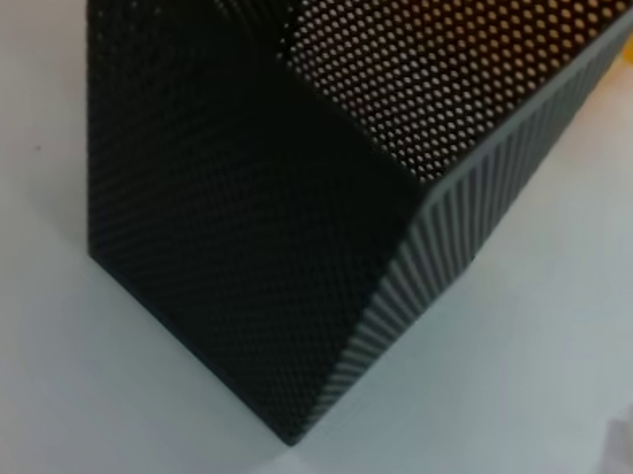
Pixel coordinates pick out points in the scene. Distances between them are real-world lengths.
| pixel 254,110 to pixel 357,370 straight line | 8.4 centimetres. |
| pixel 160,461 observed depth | 22.0 centimetres. |
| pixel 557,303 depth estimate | 26.1 centimetres. |
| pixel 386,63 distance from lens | 23.1 centimetres. |
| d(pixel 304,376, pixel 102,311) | 6.2 centimetres. |
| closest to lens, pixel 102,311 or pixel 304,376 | Pixel 304,376. |
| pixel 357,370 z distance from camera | 21.9 centimetres. |
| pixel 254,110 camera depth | 15.3 centimetres. |
